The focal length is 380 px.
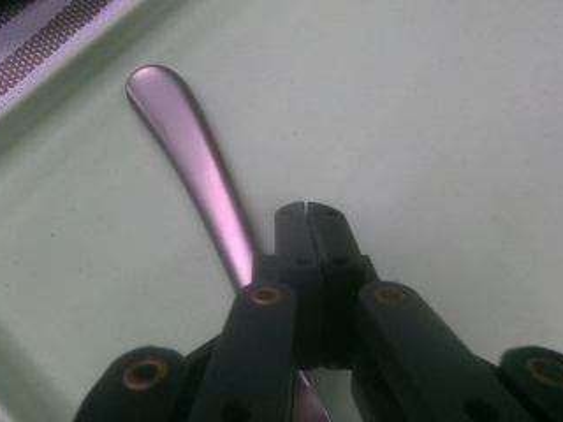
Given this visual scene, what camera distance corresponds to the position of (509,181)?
12.4 cm

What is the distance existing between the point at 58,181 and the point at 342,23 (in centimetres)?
10.9

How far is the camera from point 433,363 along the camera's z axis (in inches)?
2.18

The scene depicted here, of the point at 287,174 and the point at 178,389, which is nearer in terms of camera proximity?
the point at 178,389

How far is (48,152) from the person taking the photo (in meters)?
0.119

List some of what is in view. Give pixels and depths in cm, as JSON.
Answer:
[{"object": "polished steel utensil handle", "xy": [190, 166], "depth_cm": 11.8}]

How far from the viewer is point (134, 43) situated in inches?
4.94

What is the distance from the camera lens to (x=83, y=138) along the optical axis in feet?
0.395

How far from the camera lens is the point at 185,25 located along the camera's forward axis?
5.14 inches

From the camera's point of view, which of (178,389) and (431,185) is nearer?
(178,389)

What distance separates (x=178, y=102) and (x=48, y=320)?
7.7cm

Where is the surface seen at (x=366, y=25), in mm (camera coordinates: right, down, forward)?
(30, -65, 135)

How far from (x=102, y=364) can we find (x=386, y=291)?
0.273ft

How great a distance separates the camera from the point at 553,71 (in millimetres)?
134

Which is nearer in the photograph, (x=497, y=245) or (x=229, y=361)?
(x=229, y=361)

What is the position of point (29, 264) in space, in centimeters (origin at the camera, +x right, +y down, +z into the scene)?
(-7.5, 1.6, 11.1)

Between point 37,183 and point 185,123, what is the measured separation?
0.050 m

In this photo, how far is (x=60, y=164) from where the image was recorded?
11.8 cm
